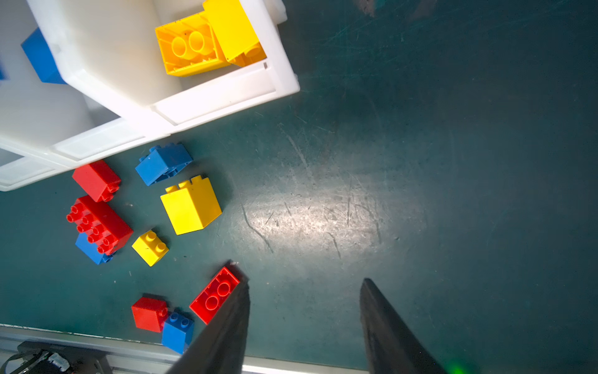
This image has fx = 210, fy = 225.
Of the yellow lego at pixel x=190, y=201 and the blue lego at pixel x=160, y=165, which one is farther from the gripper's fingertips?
The blue lego
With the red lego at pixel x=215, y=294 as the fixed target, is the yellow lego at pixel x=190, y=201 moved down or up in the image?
Down
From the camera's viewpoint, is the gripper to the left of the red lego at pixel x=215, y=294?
No
